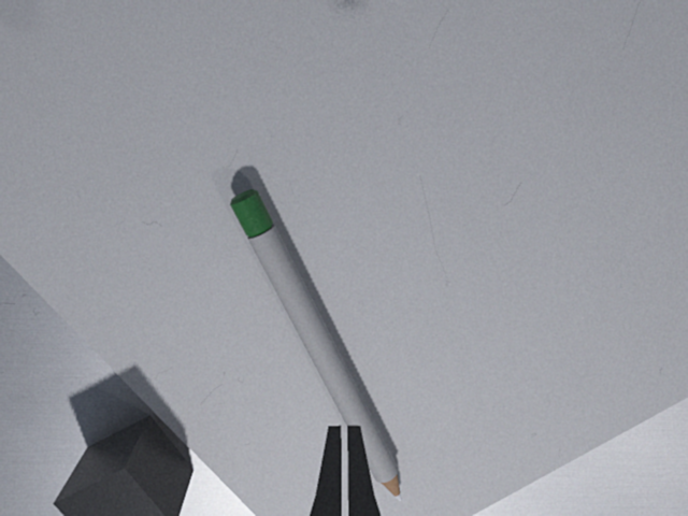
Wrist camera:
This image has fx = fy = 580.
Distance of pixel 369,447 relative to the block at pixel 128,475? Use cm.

7.5 centimetres.

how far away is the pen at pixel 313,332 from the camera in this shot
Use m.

0.177 metres.

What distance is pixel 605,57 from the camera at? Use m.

0.161 metres.

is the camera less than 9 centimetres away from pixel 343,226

No.

